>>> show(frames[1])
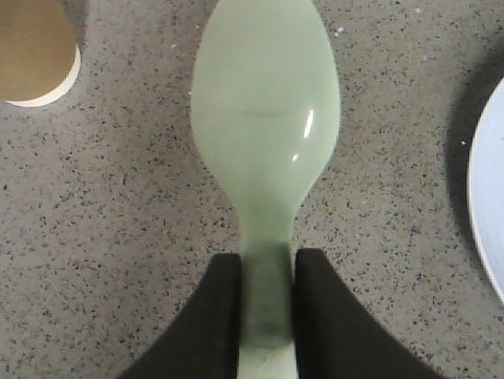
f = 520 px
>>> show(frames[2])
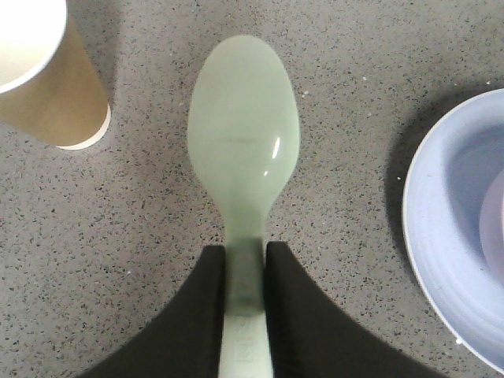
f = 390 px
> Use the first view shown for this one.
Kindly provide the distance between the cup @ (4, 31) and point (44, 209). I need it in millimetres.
113 millimetres
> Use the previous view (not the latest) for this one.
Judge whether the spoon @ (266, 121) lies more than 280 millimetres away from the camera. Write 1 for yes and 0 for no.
0
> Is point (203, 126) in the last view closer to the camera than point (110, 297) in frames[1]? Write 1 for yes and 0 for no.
1
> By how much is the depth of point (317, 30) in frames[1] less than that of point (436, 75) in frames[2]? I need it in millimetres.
216 millimetres
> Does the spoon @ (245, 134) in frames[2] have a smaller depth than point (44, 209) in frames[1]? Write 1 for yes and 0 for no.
1
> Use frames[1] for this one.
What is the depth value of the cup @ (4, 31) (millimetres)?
227 millimetres
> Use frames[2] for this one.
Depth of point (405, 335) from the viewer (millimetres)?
291 millimetres
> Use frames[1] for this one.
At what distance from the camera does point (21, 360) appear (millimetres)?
291 millimetres
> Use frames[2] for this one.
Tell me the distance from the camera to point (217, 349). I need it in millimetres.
89 millimetres
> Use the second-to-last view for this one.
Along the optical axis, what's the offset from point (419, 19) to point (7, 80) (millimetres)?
-68 millimetres
